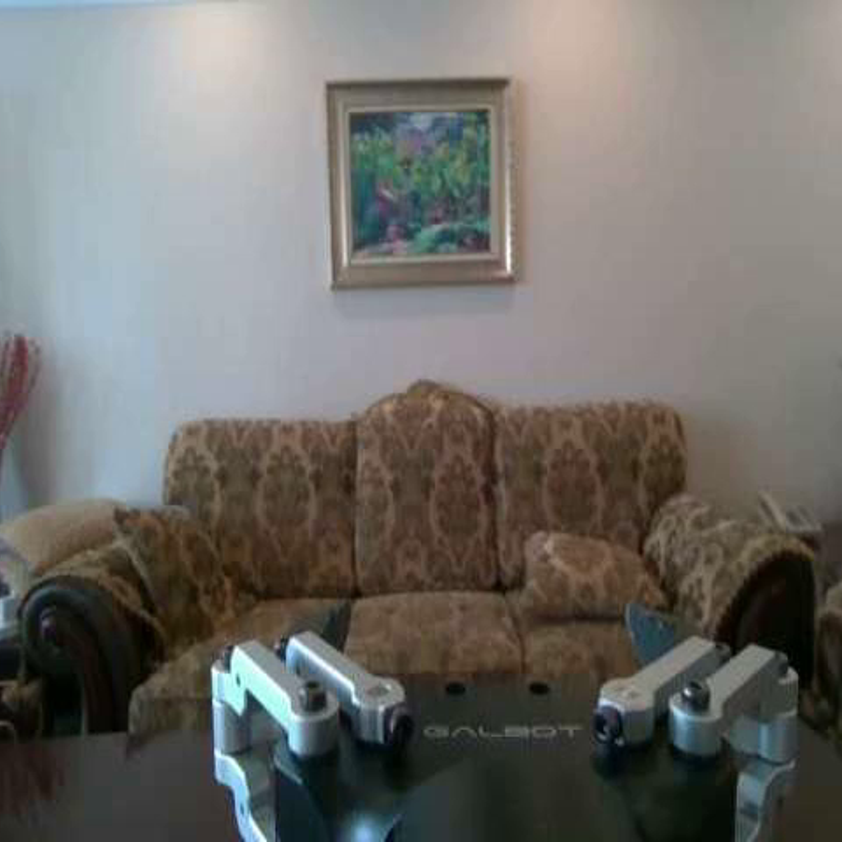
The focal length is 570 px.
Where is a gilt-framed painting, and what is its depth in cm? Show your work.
Location: (420, 149)
Edge pixels: (331, 185), (511, 180)
Size in the image = sqrt((511 - 331)^2 + (185 - 180)^2) = 180 px
True size ≈ 77.8 cm
Depth = focal length * true size / size in the image = 570 * 77.8 / 180 = 246.4 cm
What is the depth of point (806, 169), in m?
2.536
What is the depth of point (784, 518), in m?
2.279
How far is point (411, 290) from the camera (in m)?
2.501
